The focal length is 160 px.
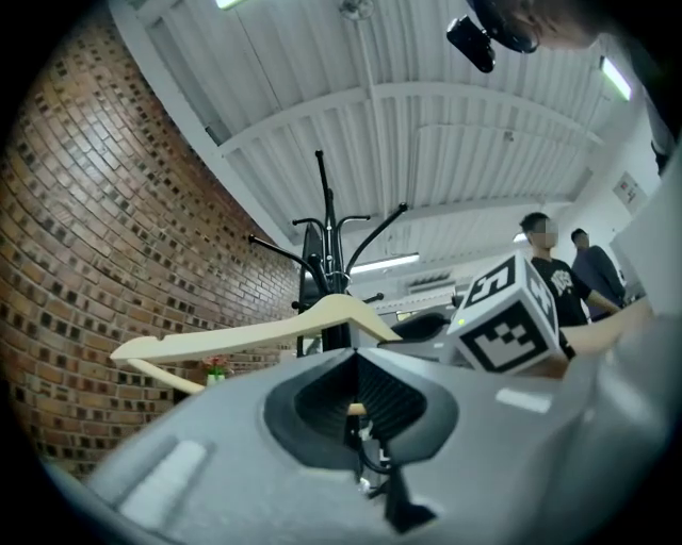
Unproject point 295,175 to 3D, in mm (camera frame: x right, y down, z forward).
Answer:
(-504, -940, 1394)

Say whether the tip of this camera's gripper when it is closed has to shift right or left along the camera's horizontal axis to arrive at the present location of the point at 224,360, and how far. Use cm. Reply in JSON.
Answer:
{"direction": "left", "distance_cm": 69.6}

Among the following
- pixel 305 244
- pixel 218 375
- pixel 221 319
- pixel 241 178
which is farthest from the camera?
pixel 241 178

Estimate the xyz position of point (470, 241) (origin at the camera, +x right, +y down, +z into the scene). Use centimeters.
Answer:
(232.8, -56.1, 256.7)

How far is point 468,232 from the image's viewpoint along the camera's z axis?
2.346 metres

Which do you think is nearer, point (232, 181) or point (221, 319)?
point (221, 319)

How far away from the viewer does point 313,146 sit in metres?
1.179

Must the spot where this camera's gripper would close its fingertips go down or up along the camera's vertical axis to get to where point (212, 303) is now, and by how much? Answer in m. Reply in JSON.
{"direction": "down", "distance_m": 0.149}

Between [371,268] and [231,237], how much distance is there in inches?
69.83

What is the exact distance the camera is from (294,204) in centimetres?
170.4

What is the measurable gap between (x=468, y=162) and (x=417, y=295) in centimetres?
325.5

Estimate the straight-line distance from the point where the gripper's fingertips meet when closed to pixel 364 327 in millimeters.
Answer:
89

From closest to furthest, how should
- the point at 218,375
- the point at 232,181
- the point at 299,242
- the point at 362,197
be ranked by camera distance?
the point at 218,375 < the point at 232,181 < the point at 362,197 < the point at 299,242

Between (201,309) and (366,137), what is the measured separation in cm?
175.2

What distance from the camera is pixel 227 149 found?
36.00 inches

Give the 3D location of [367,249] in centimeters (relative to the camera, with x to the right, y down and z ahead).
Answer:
(32.6, -34.5, 258.1)

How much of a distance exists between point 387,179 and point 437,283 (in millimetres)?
3042

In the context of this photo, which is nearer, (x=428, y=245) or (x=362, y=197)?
(x=362, y=197)

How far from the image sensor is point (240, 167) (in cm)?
119.8

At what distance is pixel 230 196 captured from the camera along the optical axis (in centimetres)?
104.3

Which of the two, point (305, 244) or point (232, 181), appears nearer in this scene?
point (305, 244)

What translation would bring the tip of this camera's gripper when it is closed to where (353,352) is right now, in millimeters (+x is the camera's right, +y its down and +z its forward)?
(-4, 0, -12)

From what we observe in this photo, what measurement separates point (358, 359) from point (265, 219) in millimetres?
1763

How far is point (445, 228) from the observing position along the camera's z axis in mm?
2248

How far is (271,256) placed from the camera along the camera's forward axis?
1524mm

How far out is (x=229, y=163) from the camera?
3.701 feet

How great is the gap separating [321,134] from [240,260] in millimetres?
1227
